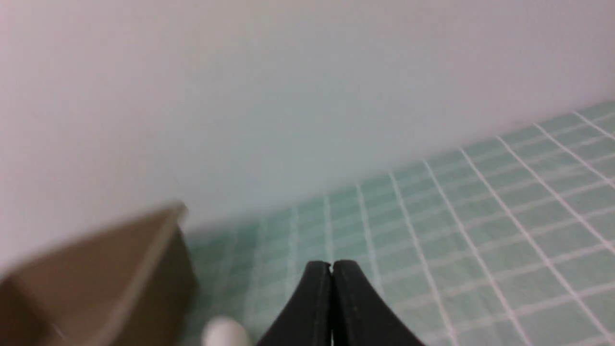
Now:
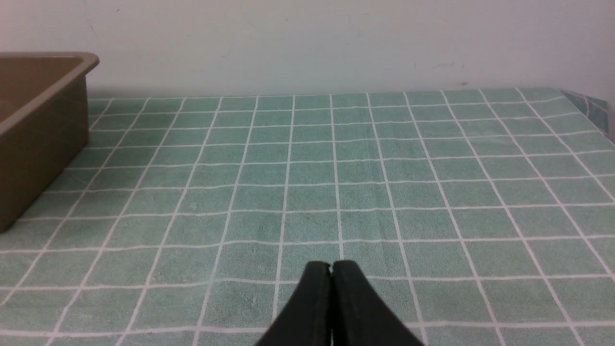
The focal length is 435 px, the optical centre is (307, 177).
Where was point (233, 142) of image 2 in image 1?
[315, 246]
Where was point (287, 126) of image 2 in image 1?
[359, 215]
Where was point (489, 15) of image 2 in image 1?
[519, 54]
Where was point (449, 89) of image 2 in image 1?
[505, 132]
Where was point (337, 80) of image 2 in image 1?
[393, 157]
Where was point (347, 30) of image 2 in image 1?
[387, 112]
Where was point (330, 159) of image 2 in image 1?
[410, 240]
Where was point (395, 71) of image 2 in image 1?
[445, 132]
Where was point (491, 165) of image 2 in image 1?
[575, 200]
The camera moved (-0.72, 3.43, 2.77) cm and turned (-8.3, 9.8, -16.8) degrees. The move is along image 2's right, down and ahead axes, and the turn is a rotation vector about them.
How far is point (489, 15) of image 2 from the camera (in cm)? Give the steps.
Match in image 1: (519, 54)
Lens distortion: small
With the camera's turn undone = (519, 54) rotated by (8.3, -9.8, 16.8) degrees = (474, 51)
Shift in y = 51 − 15 = 36 px
Pixels from centre = 51 − 177 = -126 px
Depth = (focal length × move down − pixels from centre × move ahead) ÷ shift = (435 × 3.43 − (-126) × 2.77) ÷ 36 = (1492.05 − (-349.02)) ÷ 36 = 1841.07 ÷ 36 = 51.1 cm
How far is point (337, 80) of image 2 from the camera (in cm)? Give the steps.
Match in image 1: (393, 157)
Lens distortion: small
With the camera's turn undone = (393, 157) rotated by (8.3, -9.8, 16.8) degrees = (330, 110)
Shift in y = 110 − 80 = 30 px
Pixels from centre = 110 − 177 = -67 px
Depth = (focal length × move down − pixels from centre × move ahead) ÷ shift = (435 × 3.43 − (-67) × 2.77) ÷ 30 = (1492.05 − (-185.59)) ÷ 30 = 1677.64 ÷ 30 = 55.9 cm
